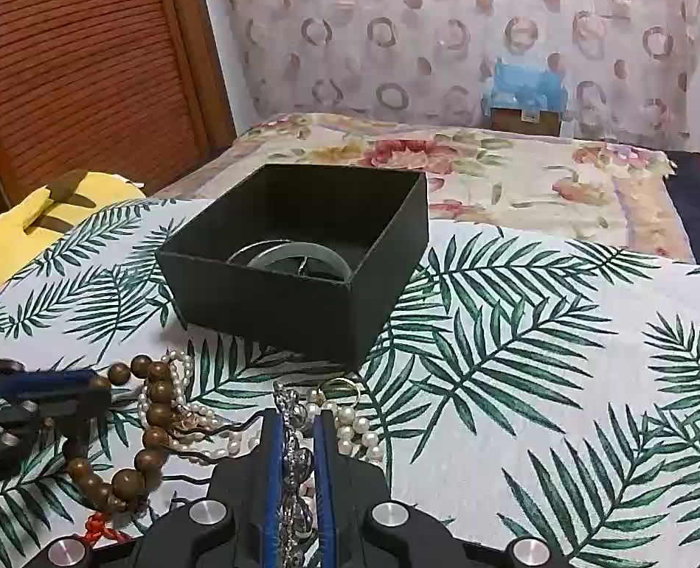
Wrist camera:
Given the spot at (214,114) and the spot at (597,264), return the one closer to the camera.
The spot at (597,264).

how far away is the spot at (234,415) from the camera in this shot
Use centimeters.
22 cm.

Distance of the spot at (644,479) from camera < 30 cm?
Yep.

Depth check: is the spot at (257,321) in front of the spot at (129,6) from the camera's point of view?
Yep.

